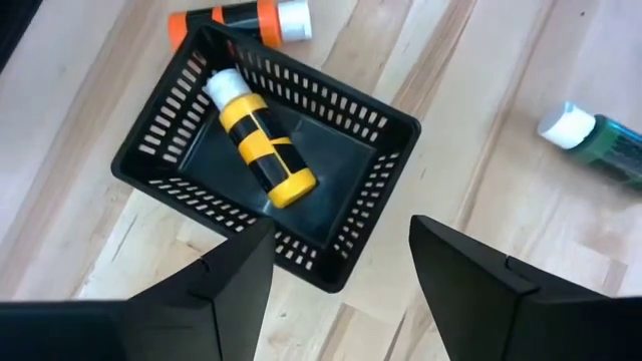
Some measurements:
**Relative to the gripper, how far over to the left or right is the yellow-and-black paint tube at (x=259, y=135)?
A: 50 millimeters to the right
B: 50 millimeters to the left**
B

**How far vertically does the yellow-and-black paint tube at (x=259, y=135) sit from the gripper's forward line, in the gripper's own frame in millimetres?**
8 millimeters up

